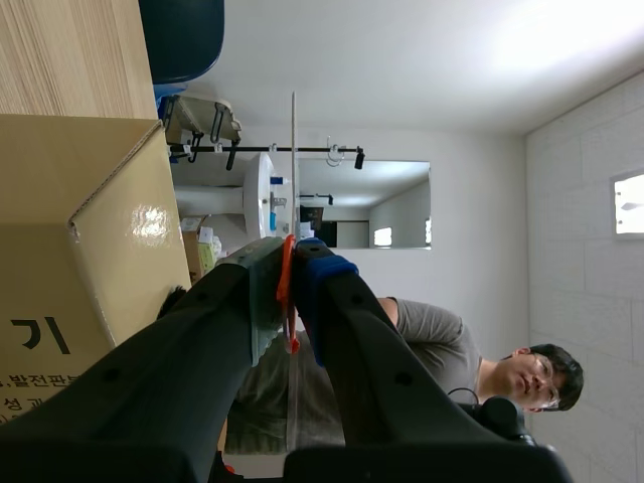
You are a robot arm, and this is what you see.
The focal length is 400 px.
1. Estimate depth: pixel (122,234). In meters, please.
0.156 meters
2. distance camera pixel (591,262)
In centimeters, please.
206.0 centimeters
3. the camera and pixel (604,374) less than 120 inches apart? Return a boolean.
true
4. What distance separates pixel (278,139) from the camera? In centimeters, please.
256.9 centimeters
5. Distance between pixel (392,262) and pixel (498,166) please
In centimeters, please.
94.7 centimeters
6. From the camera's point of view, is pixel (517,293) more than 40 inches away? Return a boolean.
true
